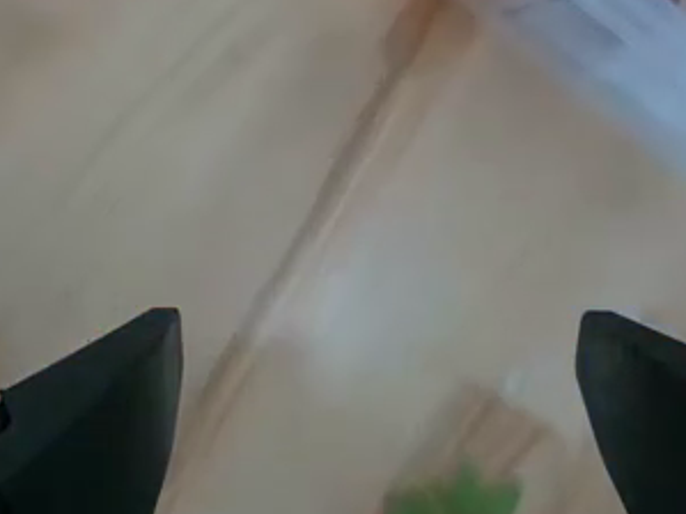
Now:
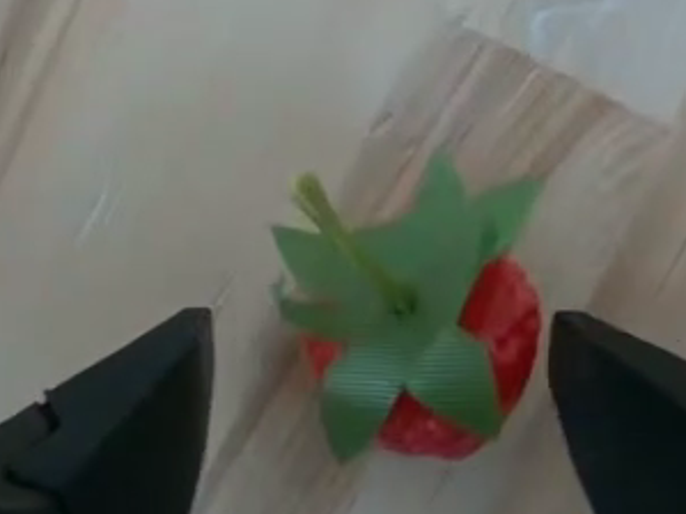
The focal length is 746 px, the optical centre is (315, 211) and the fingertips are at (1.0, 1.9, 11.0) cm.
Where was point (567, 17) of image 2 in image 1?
[524, 380]
